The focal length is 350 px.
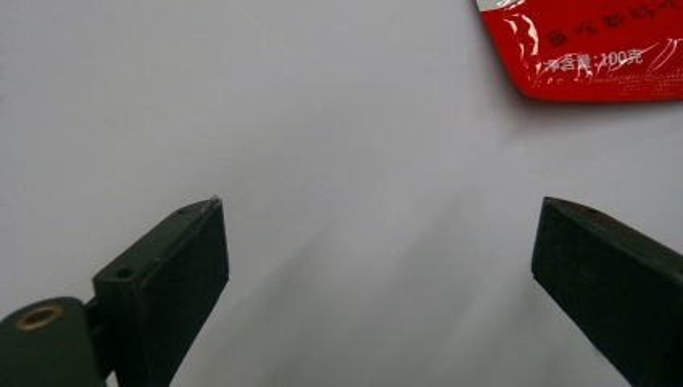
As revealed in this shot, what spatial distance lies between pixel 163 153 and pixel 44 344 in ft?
0.385

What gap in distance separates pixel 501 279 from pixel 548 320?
18 millimetres

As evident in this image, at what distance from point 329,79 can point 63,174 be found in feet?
0.423

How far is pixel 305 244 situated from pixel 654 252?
0.098 m

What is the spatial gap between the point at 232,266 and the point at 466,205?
9.0cm

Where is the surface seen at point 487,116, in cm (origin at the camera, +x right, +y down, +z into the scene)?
(6.2, -3.3, 15.0)

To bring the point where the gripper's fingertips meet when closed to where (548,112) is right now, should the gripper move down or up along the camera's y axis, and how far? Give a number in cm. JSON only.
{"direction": "up", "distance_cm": 4.2}

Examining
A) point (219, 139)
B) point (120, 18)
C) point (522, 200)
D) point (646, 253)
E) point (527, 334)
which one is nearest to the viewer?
point (646, 253)

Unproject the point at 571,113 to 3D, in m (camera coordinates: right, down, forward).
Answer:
(0.096, -0.034, 0.146)

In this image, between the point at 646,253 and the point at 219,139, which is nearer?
the point at 646,253

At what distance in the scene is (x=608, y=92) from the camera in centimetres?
13.8

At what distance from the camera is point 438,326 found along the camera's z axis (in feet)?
0.372

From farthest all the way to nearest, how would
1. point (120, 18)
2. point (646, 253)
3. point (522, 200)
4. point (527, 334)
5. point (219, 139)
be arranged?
point (120, 18) > point (219, 139) > point (522, 200) > point (527, 334) > point (646, 253)

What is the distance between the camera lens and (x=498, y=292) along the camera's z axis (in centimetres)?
11.6

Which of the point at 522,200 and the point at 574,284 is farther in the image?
the point at 522,200

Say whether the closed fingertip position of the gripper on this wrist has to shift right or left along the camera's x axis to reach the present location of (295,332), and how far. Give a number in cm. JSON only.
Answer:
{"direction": "left", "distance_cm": 2.5}

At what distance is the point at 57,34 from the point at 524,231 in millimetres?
269

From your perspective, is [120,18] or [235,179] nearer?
[235,179]

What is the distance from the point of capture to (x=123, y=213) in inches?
5.69

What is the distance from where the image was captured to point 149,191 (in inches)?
5.85

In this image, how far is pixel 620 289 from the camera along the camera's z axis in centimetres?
6.7

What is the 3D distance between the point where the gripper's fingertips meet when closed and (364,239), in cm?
1.9

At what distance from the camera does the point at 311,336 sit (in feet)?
0.379

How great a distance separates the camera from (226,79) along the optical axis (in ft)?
0.574

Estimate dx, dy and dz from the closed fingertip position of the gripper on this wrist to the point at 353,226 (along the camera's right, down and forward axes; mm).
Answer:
(-5, 5, 19)

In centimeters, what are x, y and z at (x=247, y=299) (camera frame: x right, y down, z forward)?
(-3.3, 3.7, 12.3)

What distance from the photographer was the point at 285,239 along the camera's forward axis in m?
0.132
